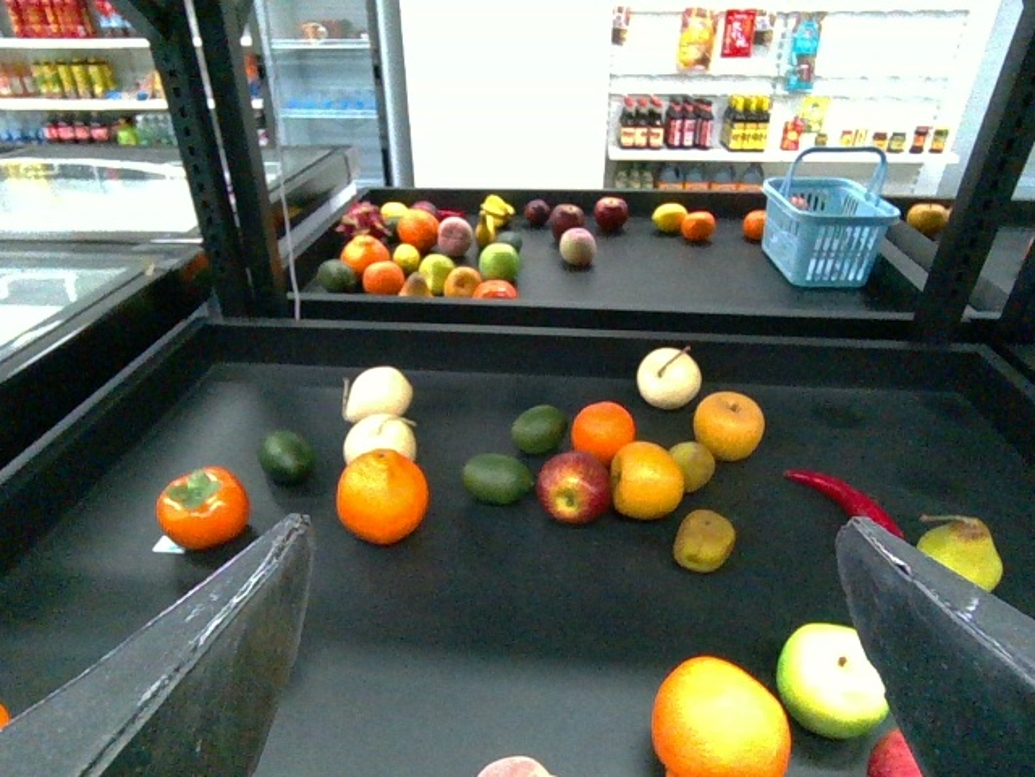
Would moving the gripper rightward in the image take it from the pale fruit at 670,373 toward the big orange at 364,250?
No
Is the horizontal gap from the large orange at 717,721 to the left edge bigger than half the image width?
Yes
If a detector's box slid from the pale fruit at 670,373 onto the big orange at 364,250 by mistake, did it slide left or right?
Left
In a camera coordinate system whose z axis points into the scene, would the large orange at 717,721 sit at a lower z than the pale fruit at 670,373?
Yes
